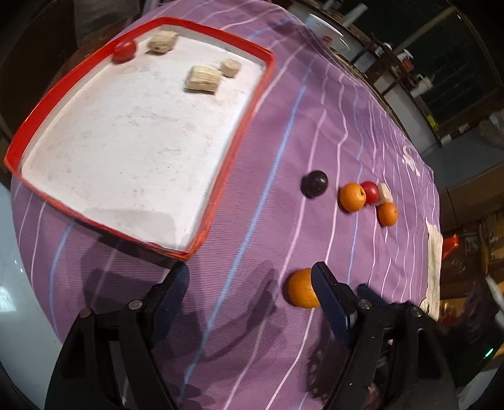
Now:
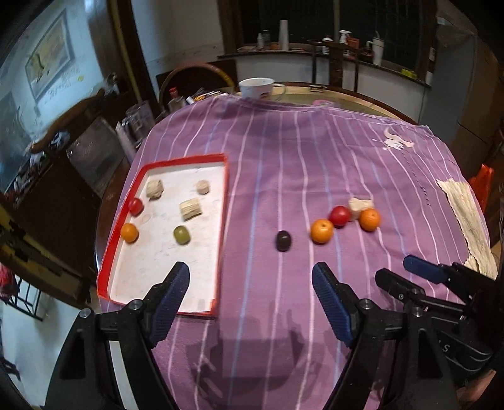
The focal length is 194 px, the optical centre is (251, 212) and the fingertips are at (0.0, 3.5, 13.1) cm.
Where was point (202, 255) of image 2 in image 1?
[193, 147]
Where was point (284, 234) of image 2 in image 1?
[322, 176]
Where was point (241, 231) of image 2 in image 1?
[265, 143]
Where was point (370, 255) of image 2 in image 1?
[377, 251]
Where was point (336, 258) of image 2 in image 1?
[353, 235]
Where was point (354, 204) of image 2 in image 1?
[385, 190]
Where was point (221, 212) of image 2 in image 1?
[245, 106]
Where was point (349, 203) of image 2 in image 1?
[380, 186]
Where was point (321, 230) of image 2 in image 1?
[358, 197]
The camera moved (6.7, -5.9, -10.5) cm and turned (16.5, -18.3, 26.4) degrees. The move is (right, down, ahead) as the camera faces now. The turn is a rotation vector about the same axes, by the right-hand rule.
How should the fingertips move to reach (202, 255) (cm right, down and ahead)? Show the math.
In image 1: (193, 147)
Lens distortion: small
Corrected for the turn = (193, 147) rotated by (-16.5, 18.3, -26.4) degrees = (247, 221)
Disparity in x = 247 - 202 = 45 px
Pixels from centre = 247 - 251 = -4 px
Depth = (focal length · move right - pixels from centre · move ahead) / disparity = (194 · 6.7 - (-4) · (-10.5)) / 45 = (1299.8 - 42) / 45 = 1257.8 / 45 = 28.0 cm
Right of the camera ≈ -7.3 cm
Down from the camera ≈ 6.5 cm
From the fingertips = (right, down, depth) - fingertips = (-7.3, 6.5, 28.0) - (0.0, 3.5, 13.1) = (-7.3, 3.0, 14.9) cm
Between the fingers? no
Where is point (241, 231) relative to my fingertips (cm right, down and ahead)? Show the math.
In image 1: (265, 143)
Lens distortion: small
Corrected for the turn = (265, 143) rotated by (-16.5, 18.3, -26.4) degrees = (306, 185)
Disparity in x = 306 - 241 = 65 px
Pixels from centre = 306 - 251 = 55 px
Depth = (focal length · move right - pixels from centre · move ahead) / disparity = (194 · 6.7 - 55 · (-10.5)) / 65 = (1299.8 - (-577.5)) / 65 = 1877.3 / 65 = 28.9 cm
Right of the camera = (x - centre x) · depth / focal length = (241 - 251) · 28.9 / 194 = -1.5 cm
Down from the camera = (y - centre y) · depth / focal length = (231 - 212) · 28.9 / 194 = 2.8 cm
From the fingertips = (right, down, depth) - fingertips = (-1.5, 2.8, 28.9) - (0.0, 3.5, 13.1) = (-1.5, -0.7, 15.8) cm
Between the fingers? no
